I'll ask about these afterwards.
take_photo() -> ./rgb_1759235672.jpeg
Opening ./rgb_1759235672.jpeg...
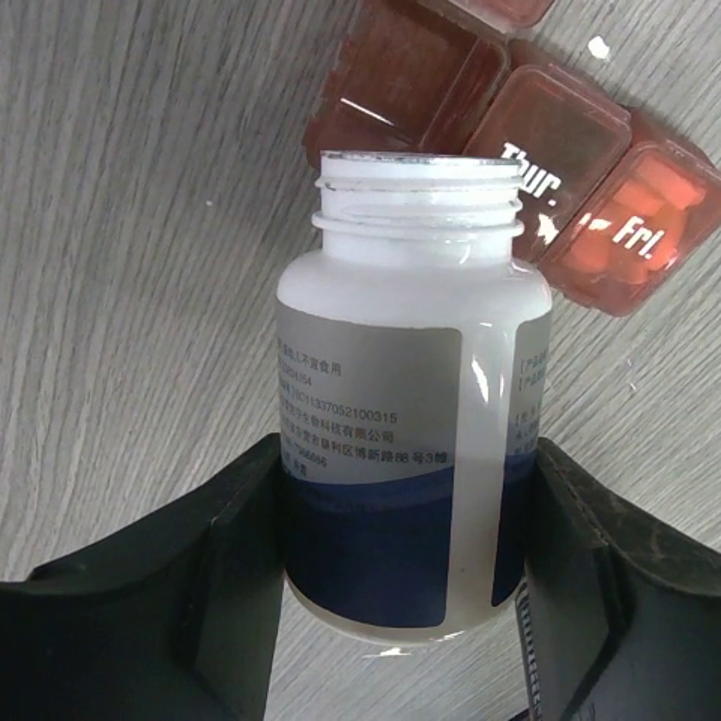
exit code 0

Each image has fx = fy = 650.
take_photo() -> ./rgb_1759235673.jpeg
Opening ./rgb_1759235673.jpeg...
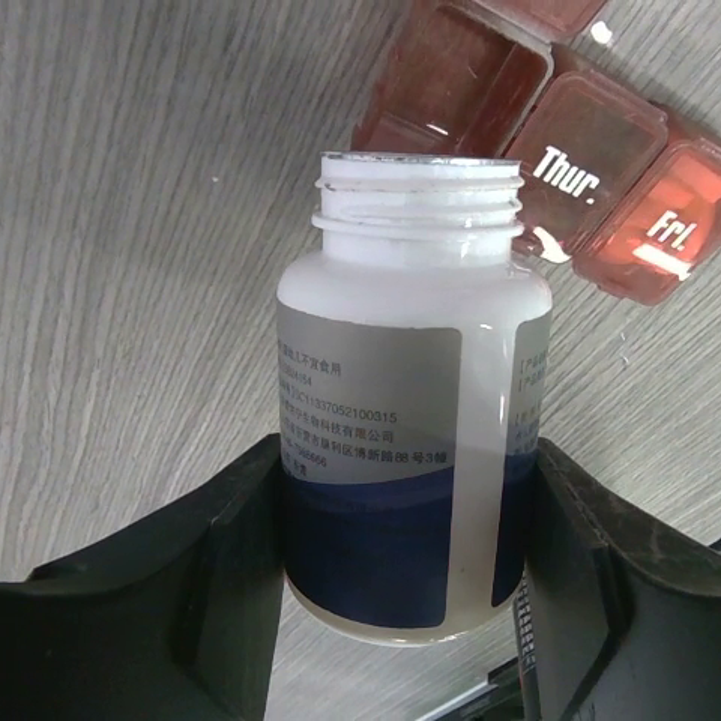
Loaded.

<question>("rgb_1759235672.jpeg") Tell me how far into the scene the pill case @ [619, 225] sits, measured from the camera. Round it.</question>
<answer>From where the picture was taken, the pill case @ [619, 225] is about 5 in away.</answer>
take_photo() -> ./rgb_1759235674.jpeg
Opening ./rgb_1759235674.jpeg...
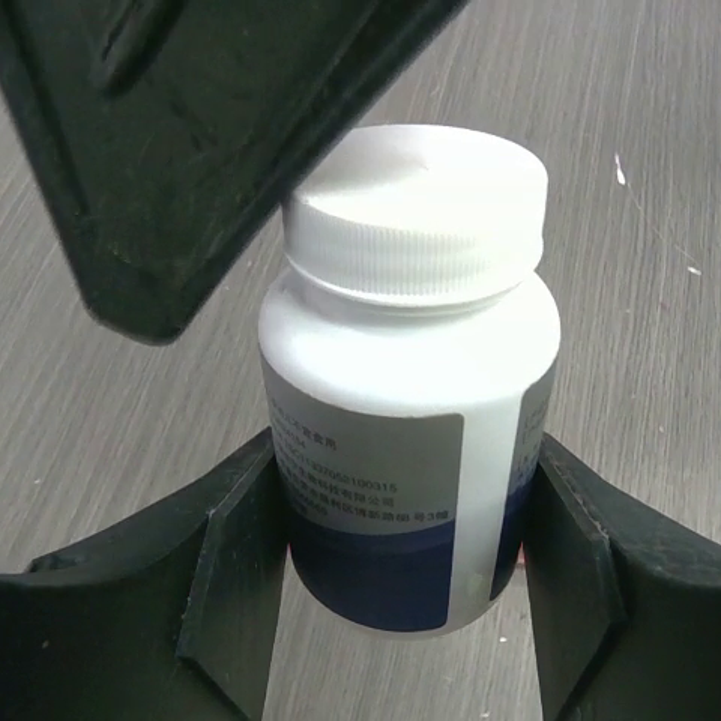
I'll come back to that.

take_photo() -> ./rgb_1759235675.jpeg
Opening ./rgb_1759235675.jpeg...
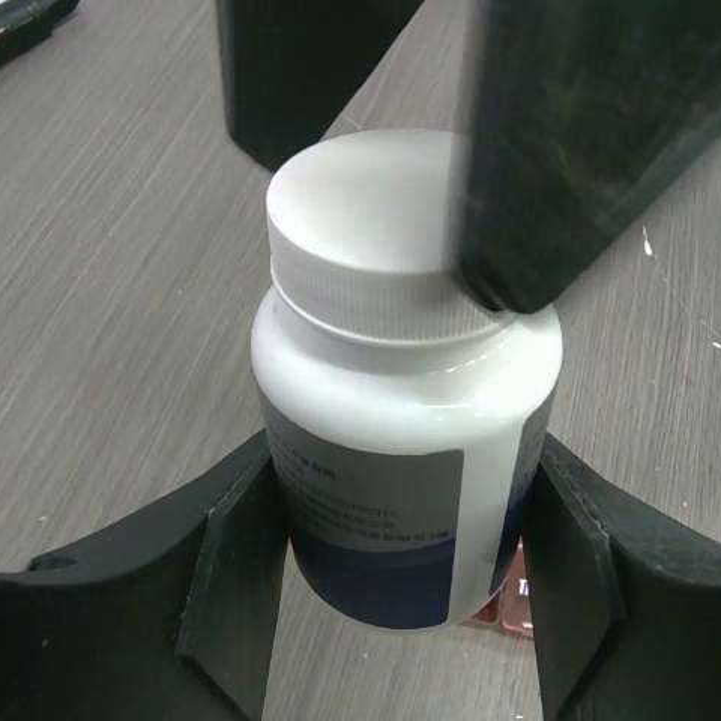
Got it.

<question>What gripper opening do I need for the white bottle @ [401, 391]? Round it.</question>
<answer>The real width of the white bottle @ [401, 391] is roughly 2 in.</answer>
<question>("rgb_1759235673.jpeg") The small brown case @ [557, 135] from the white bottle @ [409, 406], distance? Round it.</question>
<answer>The direct distance between the small brown case @ [557, 135] and the white bottle @ [409, 406] works out to 3 in.</answer>
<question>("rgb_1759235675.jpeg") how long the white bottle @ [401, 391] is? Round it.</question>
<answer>At full length, the white bottle @ [401, 391] measures close to 4 in.</answer>
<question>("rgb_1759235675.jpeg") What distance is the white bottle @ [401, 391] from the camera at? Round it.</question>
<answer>The z-distance from the camera to the white bottle @ [401, 391] is 3 in.</answer>
